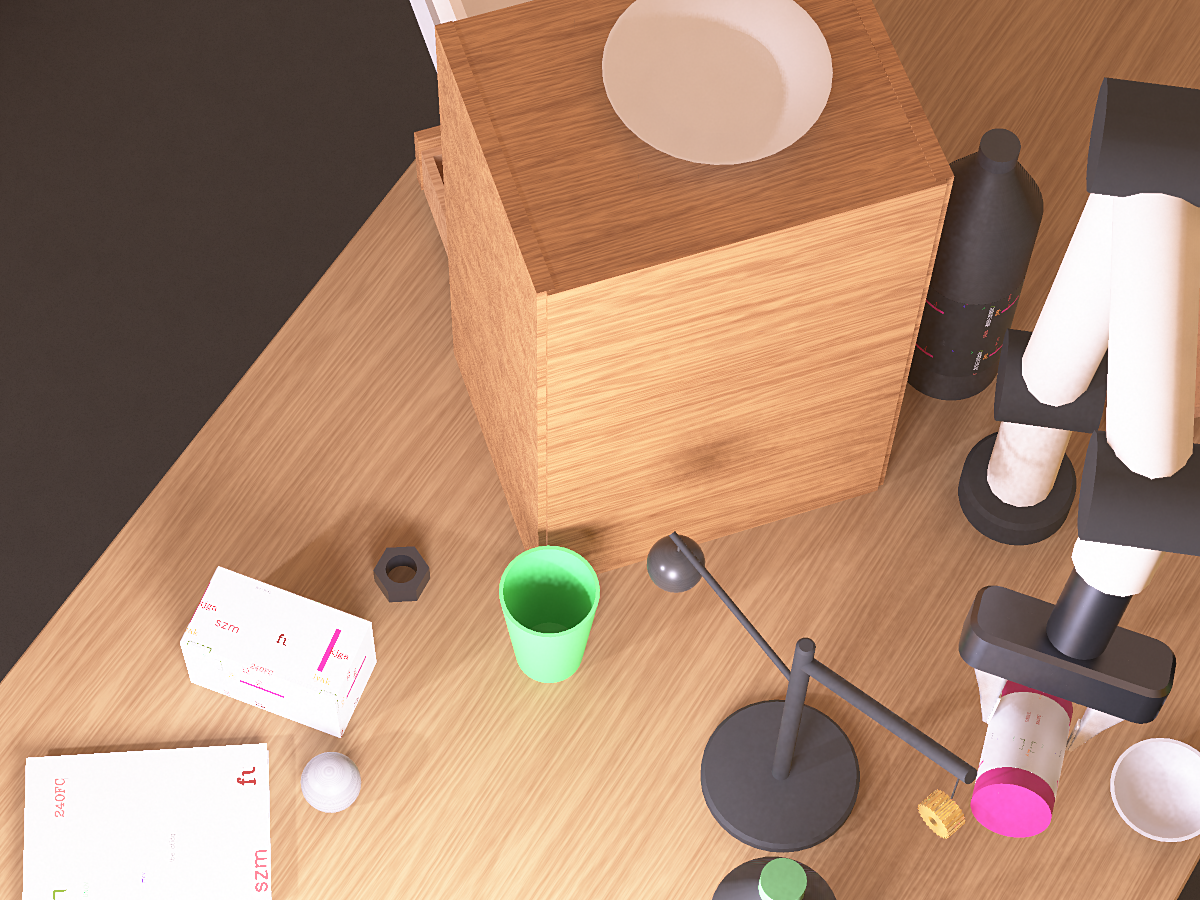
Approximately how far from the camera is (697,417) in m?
2.08

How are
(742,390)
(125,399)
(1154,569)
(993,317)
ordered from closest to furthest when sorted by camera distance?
(1154,569) < (742,390) < (993,317) < (125,399)

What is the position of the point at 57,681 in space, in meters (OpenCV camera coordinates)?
(-0.423, 0.181, 2.212)

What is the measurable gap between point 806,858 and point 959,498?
0.33 m

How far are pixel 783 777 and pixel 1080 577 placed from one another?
16.08 inches

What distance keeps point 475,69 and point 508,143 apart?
6.5cm

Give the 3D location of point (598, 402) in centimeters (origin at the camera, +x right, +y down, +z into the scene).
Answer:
(-0.1, -3.4, 200.7)

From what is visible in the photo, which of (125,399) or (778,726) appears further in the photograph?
(125,399)

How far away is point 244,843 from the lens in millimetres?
2137

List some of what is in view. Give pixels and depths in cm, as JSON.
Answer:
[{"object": "bottle", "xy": [1021, 762], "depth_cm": 191.2}, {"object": "gear", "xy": [941, 814], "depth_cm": 191.1}]

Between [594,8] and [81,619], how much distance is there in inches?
25.91

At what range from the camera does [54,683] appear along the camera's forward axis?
2211 mm

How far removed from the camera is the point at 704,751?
85.89 inches

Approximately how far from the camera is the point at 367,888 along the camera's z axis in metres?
2.14

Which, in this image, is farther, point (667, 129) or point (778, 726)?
point (778, 726)

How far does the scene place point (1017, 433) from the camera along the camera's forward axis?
2.17 metres

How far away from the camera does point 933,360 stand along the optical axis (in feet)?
7.52

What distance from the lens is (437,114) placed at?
10.573 ft
